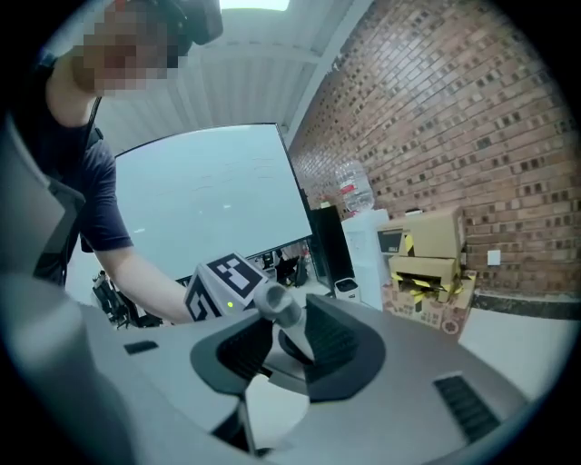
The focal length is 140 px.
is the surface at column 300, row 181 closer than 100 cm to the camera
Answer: No.
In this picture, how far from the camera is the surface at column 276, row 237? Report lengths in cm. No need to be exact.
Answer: 78 cm.
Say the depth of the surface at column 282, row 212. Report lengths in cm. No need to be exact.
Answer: 81 cm.
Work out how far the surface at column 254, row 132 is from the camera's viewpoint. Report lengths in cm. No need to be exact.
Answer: 81 cm.
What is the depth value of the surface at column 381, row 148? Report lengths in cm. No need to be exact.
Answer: 90 cm.
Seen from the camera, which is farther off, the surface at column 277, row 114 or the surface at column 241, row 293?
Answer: The surface at column 277, row 114.
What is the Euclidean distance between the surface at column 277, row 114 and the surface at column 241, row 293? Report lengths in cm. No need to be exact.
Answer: 278 cm.
